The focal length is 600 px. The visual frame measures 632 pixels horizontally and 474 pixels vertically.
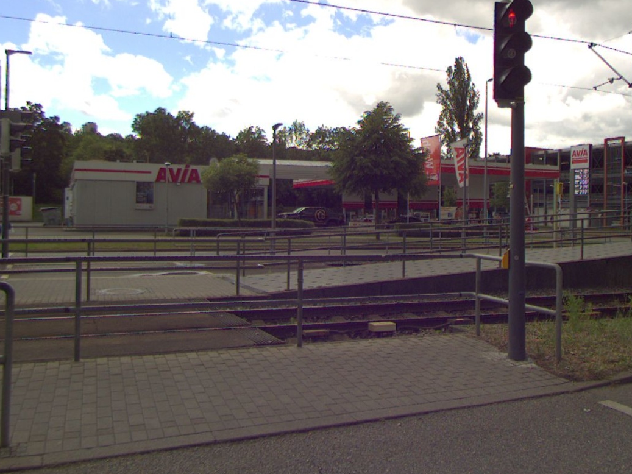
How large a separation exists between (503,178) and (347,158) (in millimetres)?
27994

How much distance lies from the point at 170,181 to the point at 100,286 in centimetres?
3224

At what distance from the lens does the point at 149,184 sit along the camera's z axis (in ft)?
134

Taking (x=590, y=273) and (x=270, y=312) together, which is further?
(x=590, y=273)

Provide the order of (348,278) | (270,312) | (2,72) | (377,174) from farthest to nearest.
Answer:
(377,174), (2,72), (348,278), (270,312)

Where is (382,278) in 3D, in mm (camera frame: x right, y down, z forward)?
(1253, 746, 11326)

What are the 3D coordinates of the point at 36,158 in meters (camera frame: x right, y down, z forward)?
(-36.82, -9.95, 78.92)

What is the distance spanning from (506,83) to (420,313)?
462 centimetres

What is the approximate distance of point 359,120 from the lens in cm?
3505

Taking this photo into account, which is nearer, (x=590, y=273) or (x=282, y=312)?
(x=282, y=312)

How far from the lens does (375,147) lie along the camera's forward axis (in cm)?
3375

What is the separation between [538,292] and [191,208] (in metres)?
33.8

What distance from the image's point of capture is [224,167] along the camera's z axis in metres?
31.7

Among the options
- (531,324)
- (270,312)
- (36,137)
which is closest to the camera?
(531,324)

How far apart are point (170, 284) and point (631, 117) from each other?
1533 centimetres

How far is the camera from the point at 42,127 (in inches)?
3114

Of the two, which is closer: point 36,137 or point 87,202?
point 87,202

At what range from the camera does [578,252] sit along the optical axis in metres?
14.0

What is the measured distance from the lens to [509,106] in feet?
18.7

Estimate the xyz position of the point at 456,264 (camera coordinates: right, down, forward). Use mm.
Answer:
(2928, 535, 12545)

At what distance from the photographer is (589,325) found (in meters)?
7.04

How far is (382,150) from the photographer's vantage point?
110ft

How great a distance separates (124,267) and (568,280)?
32.5 ft
